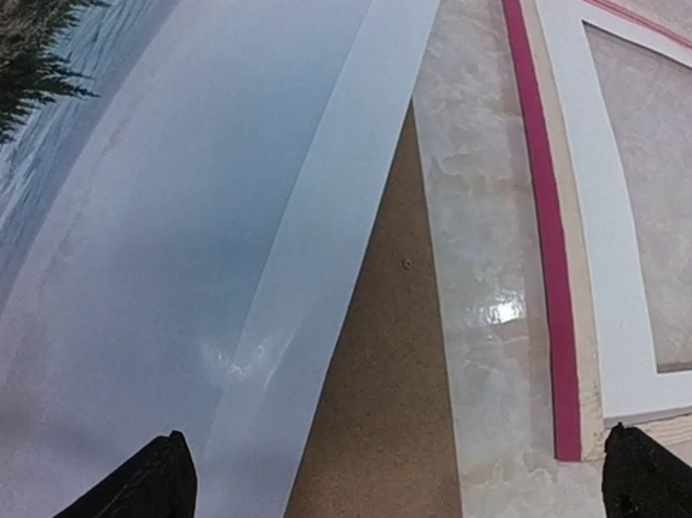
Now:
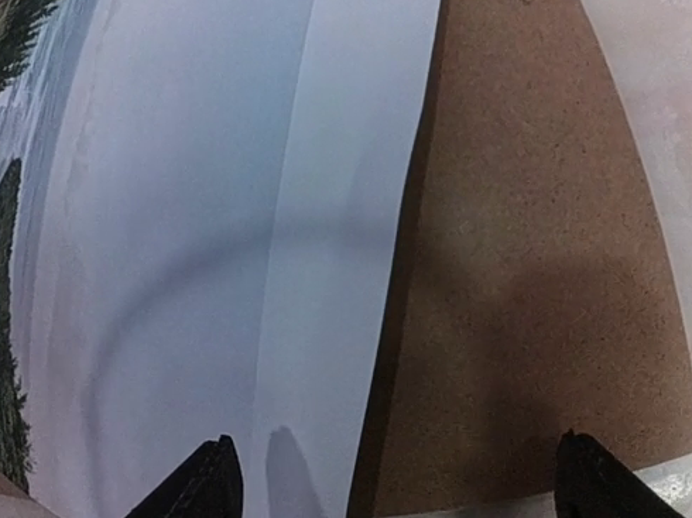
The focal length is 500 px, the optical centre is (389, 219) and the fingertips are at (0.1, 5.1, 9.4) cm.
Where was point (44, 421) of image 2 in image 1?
out of view
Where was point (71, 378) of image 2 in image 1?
[18, 434]
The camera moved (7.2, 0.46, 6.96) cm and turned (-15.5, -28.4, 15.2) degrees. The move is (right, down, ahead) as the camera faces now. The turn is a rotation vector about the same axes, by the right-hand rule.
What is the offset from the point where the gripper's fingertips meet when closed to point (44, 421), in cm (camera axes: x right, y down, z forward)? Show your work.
Same point in image 1: out of view, so can't triangulate
Depth ≈ 13.6 cm
Right of the camera ≈ -12.1 cm
Down from the camera ≈ 7.1 cm
From the fingertips = (right, down, depth) − fingertips = (-12.1, 7.1, 13.6) − (0.1, 5.1, 9.4) = (-12.2, 2.0, 4.2) cm
Is that point where the fingertips would close? no
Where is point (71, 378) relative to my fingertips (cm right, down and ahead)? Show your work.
Same point in image 1: (18, 434)
Lens distortion: large, but it has little effect on this depth
With the camera's turn undone = (18, 434) rotated by (15.5, 28.4, -15.2) degrees = (364, 304)
Disparity in x = 364 − 71 = 293 px
Pixels from centre = 364 − 389 = -25 px
Depth = (focal length × move right − pixels from centre × move ahead) / disparity = (500 × 7.2 − (-25) × 6.96) / 293 = (3600 − (-174)) / 293 = 3774 / 293 = 12.9 cm
Right of the camera ≈ -10.0 cm
Down from the camera ≈ 5.0 cm
From the fingertips = (right, down, depth) − fingertips = (-10.0, 5.0, 12.9) − (0.1, 5.1, 9.4) = (-10.1, -0.1, 3.5) cm
Is that point where the fingertips would close? no
